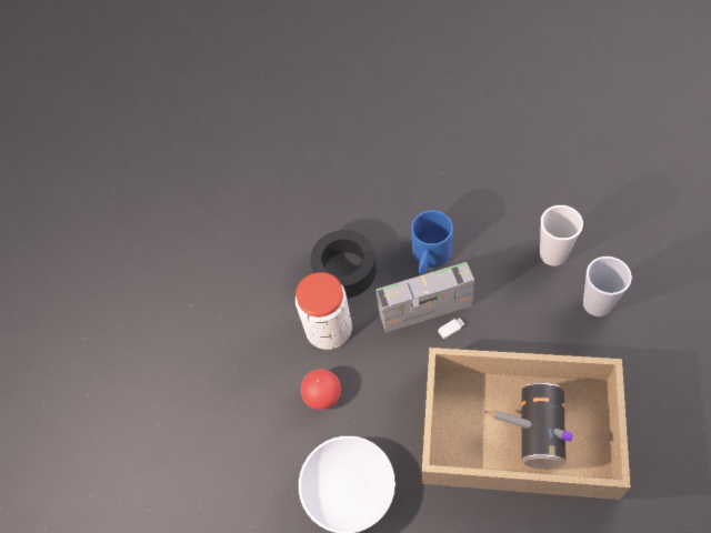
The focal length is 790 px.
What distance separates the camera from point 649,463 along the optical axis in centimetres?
122.5

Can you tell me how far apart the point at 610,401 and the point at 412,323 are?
1.141ft

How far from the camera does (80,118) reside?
5.514 feet

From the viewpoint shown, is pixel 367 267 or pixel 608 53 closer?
pixel 367 267

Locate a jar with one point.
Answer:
[323, 310]

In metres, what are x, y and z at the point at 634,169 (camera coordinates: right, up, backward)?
(0.529, 0.184, -1.495)

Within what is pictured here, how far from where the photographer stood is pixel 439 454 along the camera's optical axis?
1257 millimetres

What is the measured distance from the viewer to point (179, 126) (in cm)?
164.6

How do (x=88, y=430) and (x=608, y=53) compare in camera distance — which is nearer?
(x=88, y=430)

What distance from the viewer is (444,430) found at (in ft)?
4.19

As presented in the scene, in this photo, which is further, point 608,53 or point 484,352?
point 608,53

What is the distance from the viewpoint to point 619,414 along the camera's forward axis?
1191 millimetres

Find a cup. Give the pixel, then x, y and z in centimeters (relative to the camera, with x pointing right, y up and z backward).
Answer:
[561, 228], at (36.3, 6.7, -138.8)

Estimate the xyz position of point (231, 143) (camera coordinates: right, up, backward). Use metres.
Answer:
(-0.253, 0.251, -1.610)

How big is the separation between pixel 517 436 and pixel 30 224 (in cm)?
100.9

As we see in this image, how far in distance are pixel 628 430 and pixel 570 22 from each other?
0.90m

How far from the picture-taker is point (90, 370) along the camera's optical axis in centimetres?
138.7

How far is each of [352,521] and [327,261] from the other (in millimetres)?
469

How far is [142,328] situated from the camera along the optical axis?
4.656ft

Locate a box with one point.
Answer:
[426, 297]

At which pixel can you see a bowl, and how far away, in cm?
(347, 484), 124.6 cm
